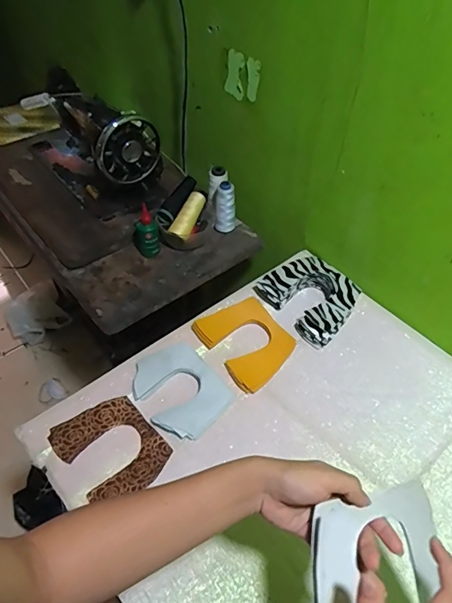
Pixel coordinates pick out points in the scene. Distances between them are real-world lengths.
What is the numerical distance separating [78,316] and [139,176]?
2.934 feet

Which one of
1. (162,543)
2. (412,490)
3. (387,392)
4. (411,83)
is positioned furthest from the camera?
(387,392)

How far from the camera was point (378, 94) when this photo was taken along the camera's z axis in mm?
617

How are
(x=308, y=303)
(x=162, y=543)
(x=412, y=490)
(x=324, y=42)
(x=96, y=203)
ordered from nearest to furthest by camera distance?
(x=162, y=543) < (x=412, y=490) < (x=324, y=42) < (x=308, y=303) < (x=96, y=203)

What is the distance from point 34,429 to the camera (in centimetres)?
64.5

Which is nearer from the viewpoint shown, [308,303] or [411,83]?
[411,83]

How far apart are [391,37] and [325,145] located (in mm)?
212

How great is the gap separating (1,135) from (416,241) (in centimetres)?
112.3

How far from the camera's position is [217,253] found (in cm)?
91.6

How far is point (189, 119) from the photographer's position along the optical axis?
39.83 inches

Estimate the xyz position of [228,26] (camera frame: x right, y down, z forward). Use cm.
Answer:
(0.5, -52.0, 80.4)

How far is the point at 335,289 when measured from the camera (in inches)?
31.00

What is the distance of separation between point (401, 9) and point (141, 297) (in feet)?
1.98

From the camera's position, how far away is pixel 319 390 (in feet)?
2.31

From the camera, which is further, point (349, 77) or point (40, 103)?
point (40, 103)

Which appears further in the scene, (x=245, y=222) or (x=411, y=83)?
(x=245, y=222)

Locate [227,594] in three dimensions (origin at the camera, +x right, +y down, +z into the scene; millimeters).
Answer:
(2, 344, 526)

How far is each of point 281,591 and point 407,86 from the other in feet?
2.16

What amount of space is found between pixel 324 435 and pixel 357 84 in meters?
0.53

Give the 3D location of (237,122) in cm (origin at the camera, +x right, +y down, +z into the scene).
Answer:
(2.4, -37.9, 90.5)

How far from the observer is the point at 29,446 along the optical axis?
2.080 ft

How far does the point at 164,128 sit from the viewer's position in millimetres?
1143

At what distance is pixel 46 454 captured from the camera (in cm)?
63.1
